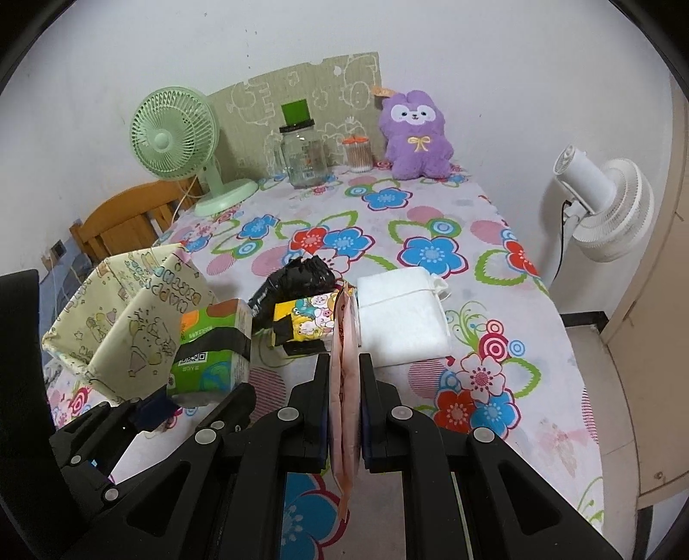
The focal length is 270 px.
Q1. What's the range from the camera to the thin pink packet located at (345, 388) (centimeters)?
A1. 8.8 cm

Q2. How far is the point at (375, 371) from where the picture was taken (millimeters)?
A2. 203 mm

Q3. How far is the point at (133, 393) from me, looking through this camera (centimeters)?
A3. 15.2 cm

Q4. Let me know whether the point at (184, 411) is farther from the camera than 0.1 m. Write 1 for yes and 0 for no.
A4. 1

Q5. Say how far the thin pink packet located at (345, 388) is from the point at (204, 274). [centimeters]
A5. 34.0 cm

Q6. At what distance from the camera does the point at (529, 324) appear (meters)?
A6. 0.201 m

